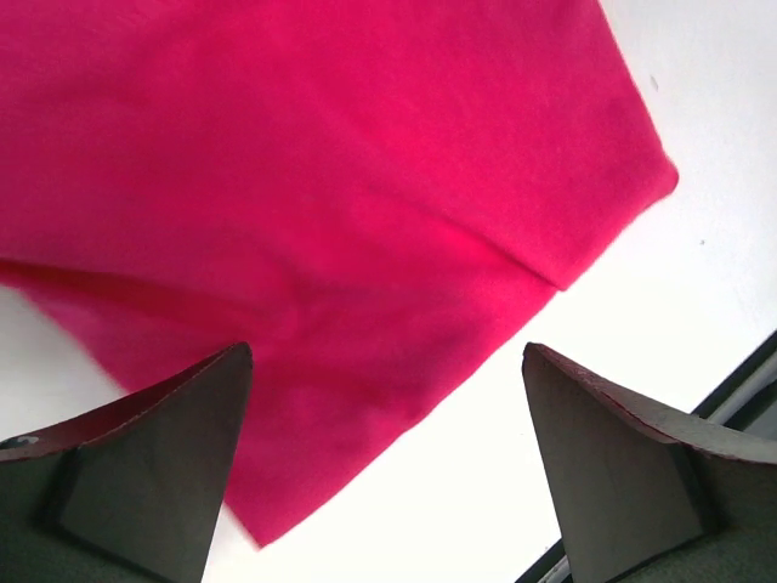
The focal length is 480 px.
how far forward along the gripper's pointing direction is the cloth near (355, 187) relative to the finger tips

1.7in from the fingertips.

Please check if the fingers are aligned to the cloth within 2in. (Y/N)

Y

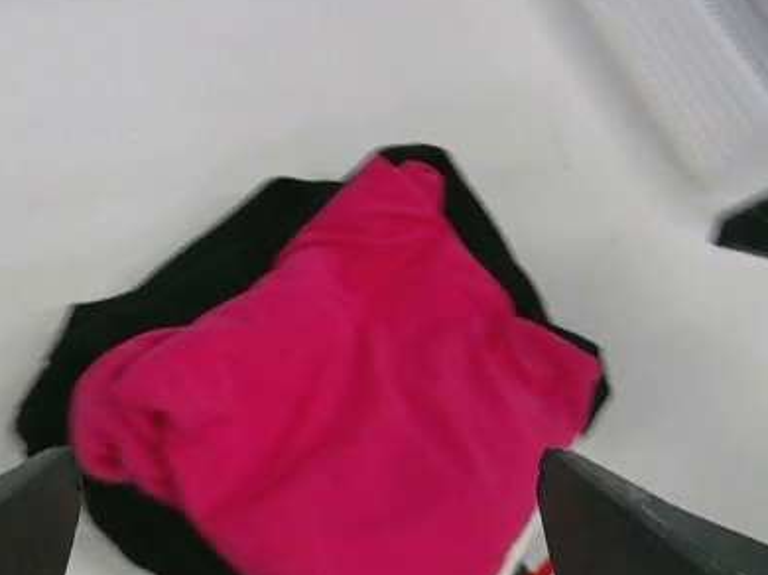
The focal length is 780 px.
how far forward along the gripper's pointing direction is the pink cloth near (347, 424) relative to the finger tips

4.9in from the fingertips.

